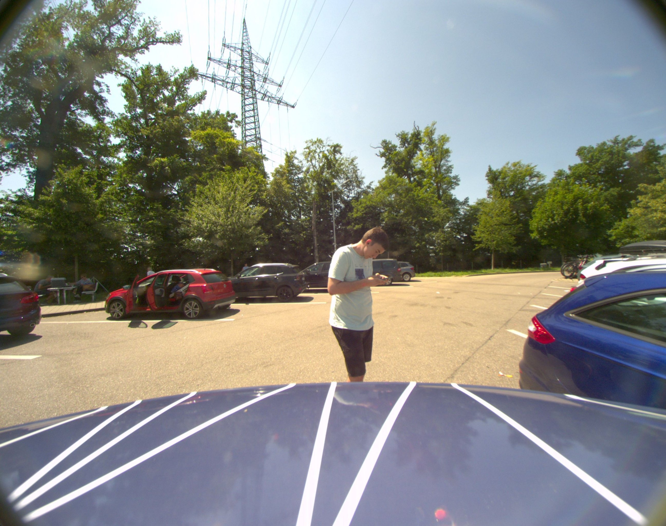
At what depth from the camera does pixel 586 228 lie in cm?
2309

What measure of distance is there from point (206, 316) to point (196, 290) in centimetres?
143

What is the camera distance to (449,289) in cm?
1315

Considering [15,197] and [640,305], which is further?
[15,197]

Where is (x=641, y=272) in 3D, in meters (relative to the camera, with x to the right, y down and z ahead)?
(4.17, 0.10, 3.17)

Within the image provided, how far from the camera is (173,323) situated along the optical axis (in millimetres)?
6993

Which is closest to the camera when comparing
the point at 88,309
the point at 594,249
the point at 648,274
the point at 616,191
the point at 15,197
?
the point at 648,274

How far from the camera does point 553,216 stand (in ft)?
82.9

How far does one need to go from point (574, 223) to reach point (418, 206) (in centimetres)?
1510

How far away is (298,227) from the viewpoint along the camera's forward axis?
2436 cm

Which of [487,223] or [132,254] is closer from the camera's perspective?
[132,254]

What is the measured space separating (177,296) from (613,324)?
28.3ft

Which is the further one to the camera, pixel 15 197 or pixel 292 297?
pixel 15 197

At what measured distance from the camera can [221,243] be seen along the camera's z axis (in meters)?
16.7

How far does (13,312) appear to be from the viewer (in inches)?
204

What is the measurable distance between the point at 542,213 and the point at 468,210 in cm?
1709

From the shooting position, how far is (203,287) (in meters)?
7.00

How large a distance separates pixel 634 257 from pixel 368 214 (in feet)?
79.8

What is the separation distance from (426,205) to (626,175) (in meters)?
47.5

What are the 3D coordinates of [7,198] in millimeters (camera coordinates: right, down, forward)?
(-24974, -5100, 17845)

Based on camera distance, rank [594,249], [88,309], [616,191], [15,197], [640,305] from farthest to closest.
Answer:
[616,191] > [594,249] > [15,197] > [88,309] > [640,305]

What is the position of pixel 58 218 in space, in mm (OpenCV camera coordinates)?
(-13799, -2351, 11707)

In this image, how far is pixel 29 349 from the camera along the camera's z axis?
5.15m
